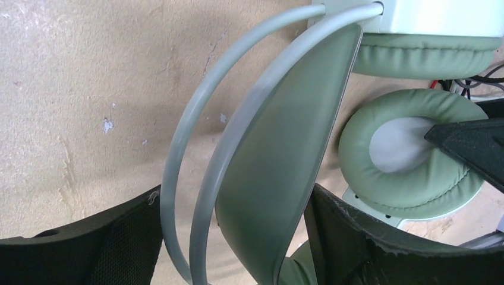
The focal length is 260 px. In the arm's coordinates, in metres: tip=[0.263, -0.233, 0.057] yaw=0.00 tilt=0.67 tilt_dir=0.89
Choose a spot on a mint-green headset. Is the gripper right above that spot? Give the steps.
Mint-green headset: at (268, 154)
Going straight down, the gripper lands at: (242, 187)
Gap right in the image ≈ -0.002 m
Gap up in the image ≈ 0.033 m
Image right, in the arm's axes = (cos(yaw), sin(yaw)) = (cos(0.00), sin(0.00)) = (1.000, 0.000)
Image up, in the arm's axes = (-sin(yaw), cos(yaw)) = (0.000, 1.000)
Move = gap right · image right + gap up · image up = -0.002 · (1.000, 0.000) + 0.033 · (0.000, 1.000) = (-0.002, 0.033) m
Target = tip + move = (0.263, -0.233) + (-0.002, 0.033) = (0.261, -0.200) m
Length of the move = √((-0.002)² + 0.033²) = 0.033 m
Lined up (within 0.02 m)? 0.033 ≥ 0.02, so no
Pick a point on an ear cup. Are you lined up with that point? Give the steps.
Ear cup: at (413, 56)
Going straight down, the gripper lands at: (242, 187)
Gap right in the image ≈ 0.077 m
Gap up in the image ≈ 0.073 m
Image right, in the arm's axes = (cos(yaw), sin(yaw)) = (cos(0.00), sin(0.00)) = (1.000, 0.000)
Image up, in the arm's axes = (-sin(yaw), cos(yaw)) = (0.000, 1.000)
Move = gap right · image right + gap up · image up = 0.077 · (1.000, 0.000) + 0.073 · (0.000, 1.000) = (0.077, 0.073) m
Target = tip + move = (0.263, -0.233) + (0.077, 0.073) = (0.340, -0.160) m
Length of the move = √(0.077² + 0.073²) = 0.106 m
Lined up (within 0.02 m)? 0.106 ≥ 0.02, so no
